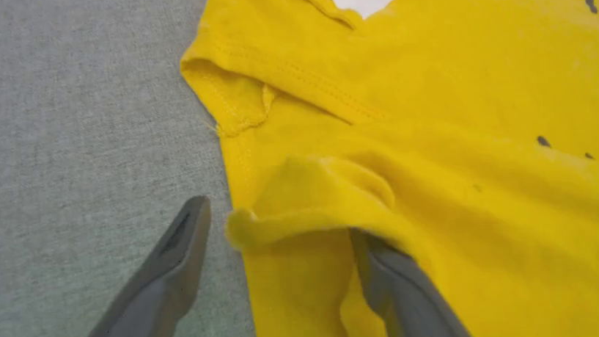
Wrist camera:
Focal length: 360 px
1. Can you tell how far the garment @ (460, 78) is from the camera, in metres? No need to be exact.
0.15 m from the camera.
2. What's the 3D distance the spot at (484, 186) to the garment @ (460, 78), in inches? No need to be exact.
Just about 2 in.
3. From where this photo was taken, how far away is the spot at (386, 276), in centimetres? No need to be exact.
Approximately 8 cm.
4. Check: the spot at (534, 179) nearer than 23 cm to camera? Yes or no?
Yes.
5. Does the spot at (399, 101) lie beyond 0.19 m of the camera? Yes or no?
No.
